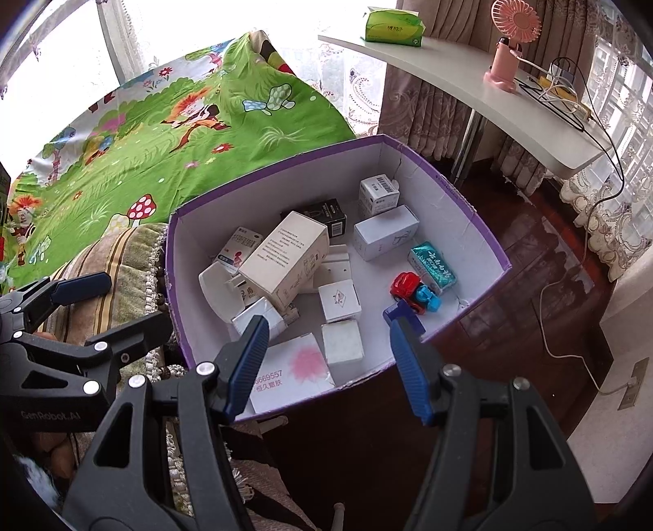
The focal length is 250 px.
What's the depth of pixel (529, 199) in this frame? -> 119.4 centimetres
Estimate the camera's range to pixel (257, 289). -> 25.2 centimetres
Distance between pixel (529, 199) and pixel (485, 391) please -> 169.7 centimetres
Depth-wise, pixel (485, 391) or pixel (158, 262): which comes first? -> pixel (485, 391)
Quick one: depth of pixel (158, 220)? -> 25.8 centimetres
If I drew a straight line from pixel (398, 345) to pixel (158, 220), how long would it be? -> 30.0 centimetres
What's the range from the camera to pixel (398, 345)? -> 10.3 centimetres
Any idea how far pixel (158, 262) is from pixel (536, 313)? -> 130.7 centimetres
